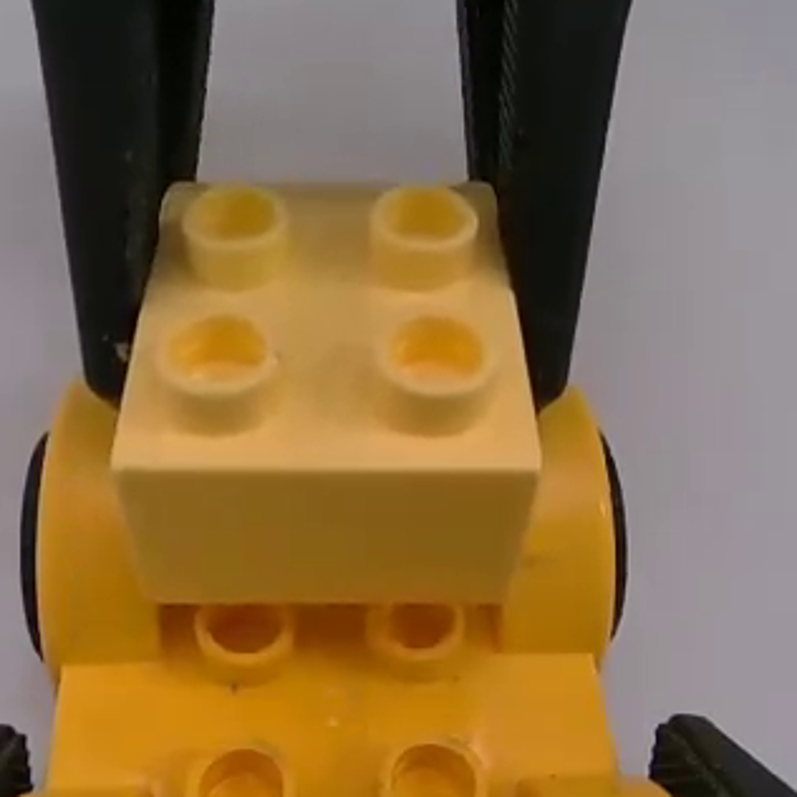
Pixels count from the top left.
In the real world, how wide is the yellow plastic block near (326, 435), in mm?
about 33 mm
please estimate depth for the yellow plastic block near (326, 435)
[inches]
about 3.1 in
